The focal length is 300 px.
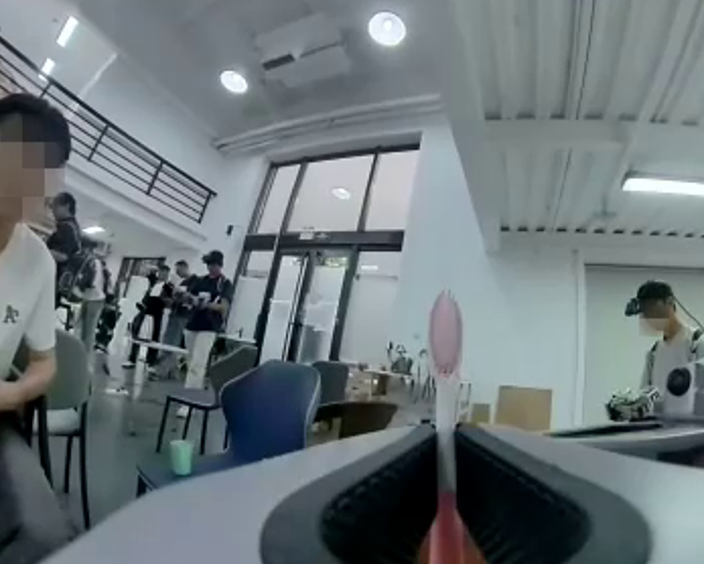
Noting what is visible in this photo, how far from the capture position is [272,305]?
17.315 ft

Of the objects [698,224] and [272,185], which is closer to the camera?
[698,224]

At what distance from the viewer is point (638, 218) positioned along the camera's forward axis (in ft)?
7.540

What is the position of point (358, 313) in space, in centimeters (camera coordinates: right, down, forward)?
(7.9, 45.9, 452.5)

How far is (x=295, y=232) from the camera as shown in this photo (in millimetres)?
5447

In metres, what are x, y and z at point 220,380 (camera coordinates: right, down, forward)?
(-0.803, 0.576, 1.827)

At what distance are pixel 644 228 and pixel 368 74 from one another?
15.537ft

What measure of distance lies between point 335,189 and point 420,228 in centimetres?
202.2

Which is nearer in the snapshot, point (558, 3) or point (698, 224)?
point (558, 3)

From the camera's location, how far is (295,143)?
5.716m

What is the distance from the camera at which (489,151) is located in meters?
1.916

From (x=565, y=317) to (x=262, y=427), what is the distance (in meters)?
3.276

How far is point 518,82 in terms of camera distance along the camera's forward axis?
1.470 metres

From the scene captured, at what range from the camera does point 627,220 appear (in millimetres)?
2396

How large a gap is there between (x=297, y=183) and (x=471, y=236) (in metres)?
3.616

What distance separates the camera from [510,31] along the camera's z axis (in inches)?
46.21

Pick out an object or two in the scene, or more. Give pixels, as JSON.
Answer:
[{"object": "toothbrush", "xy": [445, 372]}]

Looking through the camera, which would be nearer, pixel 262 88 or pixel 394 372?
pixel 394 372
